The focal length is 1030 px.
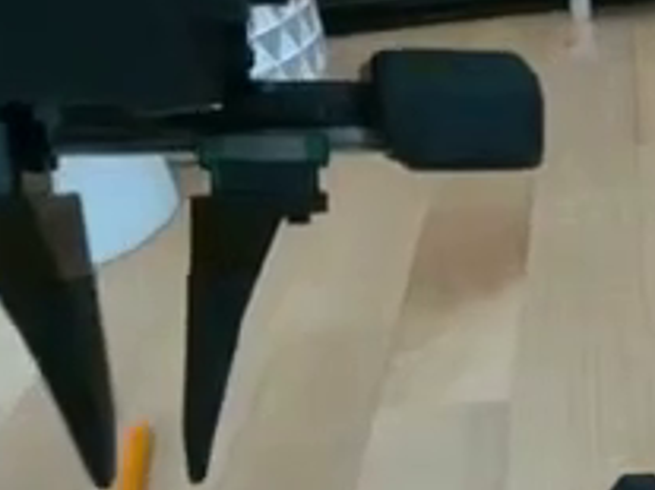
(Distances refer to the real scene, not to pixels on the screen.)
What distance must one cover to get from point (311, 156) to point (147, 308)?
219mm

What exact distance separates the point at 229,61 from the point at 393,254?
23.5 cm

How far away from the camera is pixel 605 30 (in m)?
0.598

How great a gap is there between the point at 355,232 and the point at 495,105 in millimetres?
224

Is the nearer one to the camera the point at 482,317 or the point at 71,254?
the point at 71,254

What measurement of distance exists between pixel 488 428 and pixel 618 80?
0.270 meters

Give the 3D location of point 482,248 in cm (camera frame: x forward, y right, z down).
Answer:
(42.8, 6.5, 0.1)

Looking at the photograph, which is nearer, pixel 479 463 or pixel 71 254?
pixel 71 254

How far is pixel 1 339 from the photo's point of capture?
0.460 m

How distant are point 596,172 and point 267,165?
0.814 ft

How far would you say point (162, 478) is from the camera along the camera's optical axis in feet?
1.168

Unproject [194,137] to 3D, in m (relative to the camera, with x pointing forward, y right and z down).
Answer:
(0.251, -0.029, -0.024)

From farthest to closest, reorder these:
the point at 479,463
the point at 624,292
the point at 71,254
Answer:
1. the point at 624,292
2. the point at 479,463
3. the point at 71,254

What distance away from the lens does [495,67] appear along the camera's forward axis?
0.247 m

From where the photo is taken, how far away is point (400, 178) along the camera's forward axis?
50.1cm

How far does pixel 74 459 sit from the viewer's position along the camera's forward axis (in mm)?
377

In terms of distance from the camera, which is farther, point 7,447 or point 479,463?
point 7,447

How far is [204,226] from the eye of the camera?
0.254m

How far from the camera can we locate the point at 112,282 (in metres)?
0.478

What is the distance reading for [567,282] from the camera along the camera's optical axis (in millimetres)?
390

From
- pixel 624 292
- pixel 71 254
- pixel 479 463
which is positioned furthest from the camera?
pixel 624 292

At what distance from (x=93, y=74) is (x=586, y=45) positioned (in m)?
0.432

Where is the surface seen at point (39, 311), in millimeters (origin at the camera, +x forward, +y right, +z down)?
(246, -62, 15)
